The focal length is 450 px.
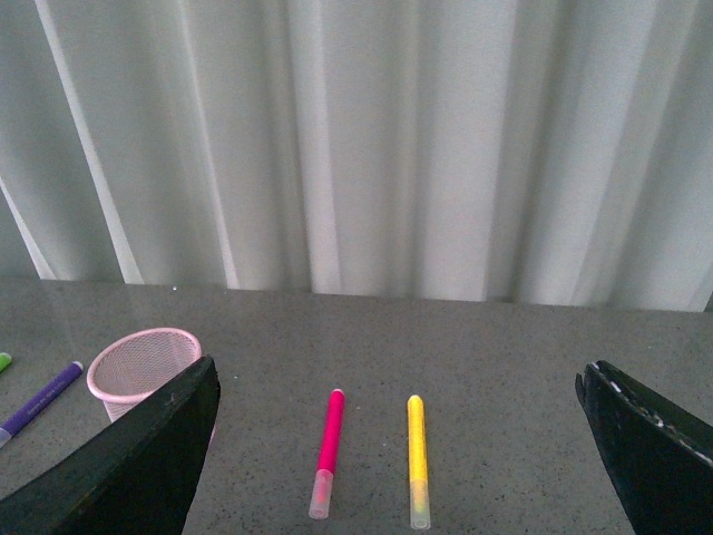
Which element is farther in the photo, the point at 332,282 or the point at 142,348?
the point at 332,282

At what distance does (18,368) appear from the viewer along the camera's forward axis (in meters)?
0.527

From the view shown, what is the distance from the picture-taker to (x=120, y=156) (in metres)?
0.590

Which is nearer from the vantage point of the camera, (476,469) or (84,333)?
(476,469)

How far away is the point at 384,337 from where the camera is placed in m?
0.569

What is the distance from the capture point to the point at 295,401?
0.472m

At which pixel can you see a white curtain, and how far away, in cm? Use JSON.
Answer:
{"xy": [368, 134], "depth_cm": 54.9}

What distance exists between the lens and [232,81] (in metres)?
0.525

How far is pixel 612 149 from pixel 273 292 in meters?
0.482

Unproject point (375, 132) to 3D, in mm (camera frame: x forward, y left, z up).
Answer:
(551, -24, 175)

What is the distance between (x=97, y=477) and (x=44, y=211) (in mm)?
740

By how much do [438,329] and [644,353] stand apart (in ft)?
0.812

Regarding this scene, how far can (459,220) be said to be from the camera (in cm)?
59.2

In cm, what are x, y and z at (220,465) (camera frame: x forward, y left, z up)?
(40.5, 12.5, -17.7)

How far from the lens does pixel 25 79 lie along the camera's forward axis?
56.7 cm

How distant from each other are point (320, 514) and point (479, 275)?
1.275 ft

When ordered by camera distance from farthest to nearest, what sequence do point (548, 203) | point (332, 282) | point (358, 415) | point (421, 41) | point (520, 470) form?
point (332, 282) → point (548, 203) → point (421, 41) → point (358, 415) → point (520, 470)

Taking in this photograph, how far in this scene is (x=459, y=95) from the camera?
1.686ft
